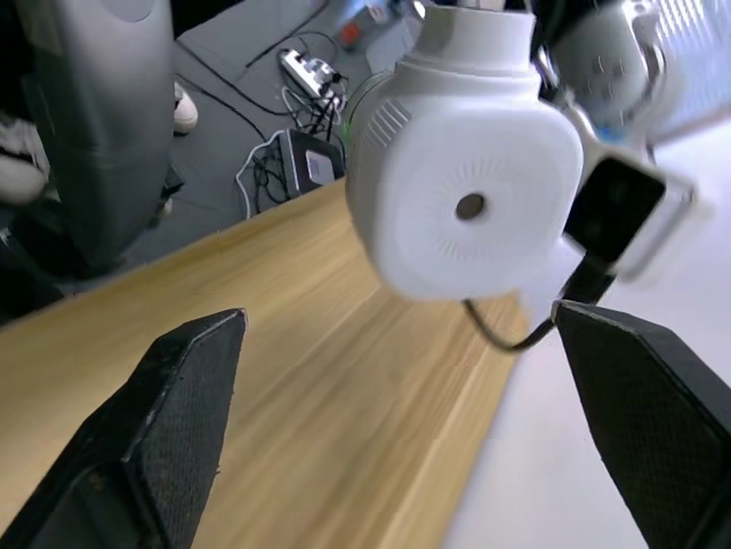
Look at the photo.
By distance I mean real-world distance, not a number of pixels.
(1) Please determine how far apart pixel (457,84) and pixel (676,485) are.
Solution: Roughly 9.0 cm
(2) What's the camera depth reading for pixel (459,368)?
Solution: Roughly 43.8 cm
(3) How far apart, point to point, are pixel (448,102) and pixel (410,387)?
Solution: Roughly 29.0 cm
